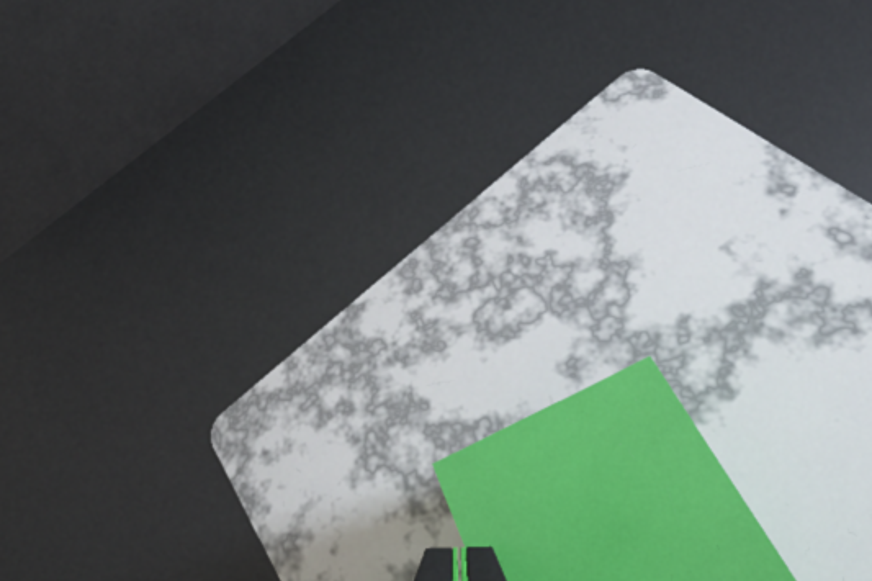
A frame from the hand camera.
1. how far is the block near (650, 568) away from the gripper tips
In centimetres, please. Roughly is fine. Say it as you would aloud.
Four centimetres.
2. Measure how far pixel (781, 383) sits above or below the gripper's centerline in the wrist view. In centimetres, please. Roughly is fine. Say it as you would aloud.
Up: three centimetres.
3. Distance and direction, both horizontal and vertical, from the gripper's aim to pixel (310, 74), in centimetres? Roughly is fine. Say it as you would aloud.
Left: ten centimetres, up: twenty-three centimetres.
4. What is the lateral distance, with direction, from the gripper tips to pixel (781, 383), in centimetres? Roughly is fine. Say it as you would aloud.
Right: thirteen centimetres.
